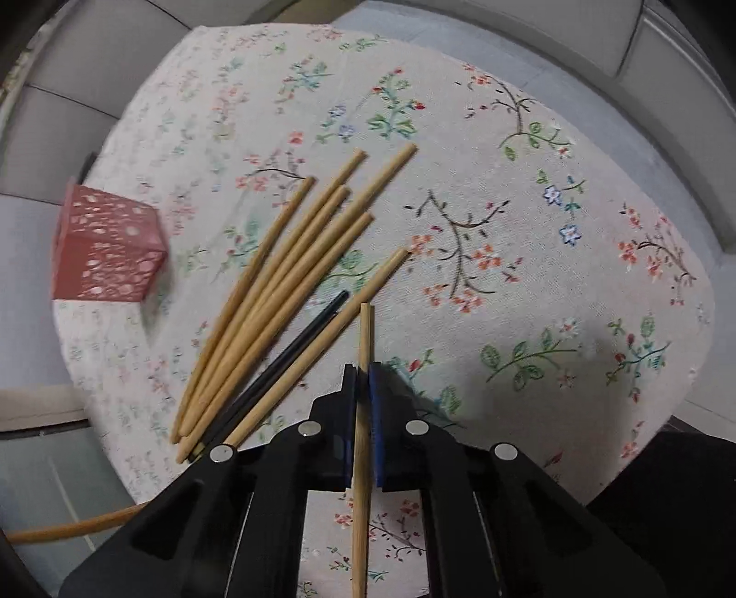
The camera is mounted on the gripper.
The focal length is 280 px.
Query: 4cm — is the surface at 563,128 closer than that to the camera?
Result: no
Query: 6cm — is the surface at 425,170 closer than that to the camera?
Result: no
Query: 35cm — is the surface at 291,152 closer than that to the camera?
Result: yes
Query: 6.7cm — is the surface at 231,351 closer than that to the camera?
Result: no
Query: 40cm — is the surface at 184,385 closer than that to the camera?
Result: yes
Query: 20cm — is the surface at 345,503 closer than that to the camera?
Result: yes
